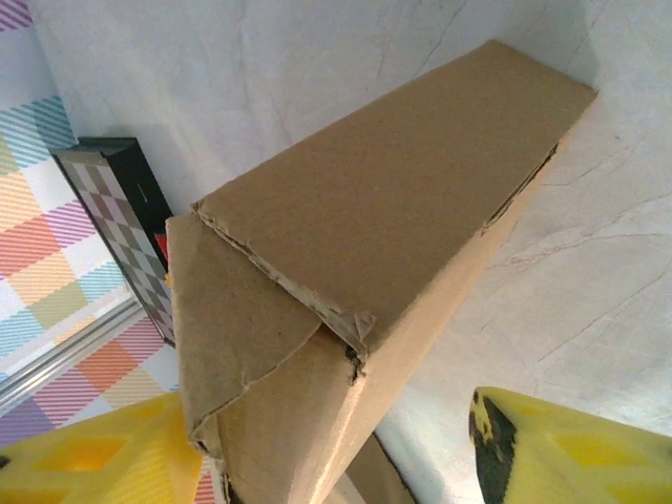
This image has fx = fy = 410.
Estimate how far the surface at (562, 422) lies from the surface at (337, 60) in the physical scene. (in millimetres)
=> 217 mm
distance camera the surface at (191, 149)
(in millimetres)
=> 391 mm
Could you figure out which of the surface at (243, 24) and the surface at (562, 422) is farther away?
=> the surface at (243, 24)
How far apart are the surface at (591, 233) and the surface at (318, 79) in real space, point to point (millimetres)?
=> 172 mm
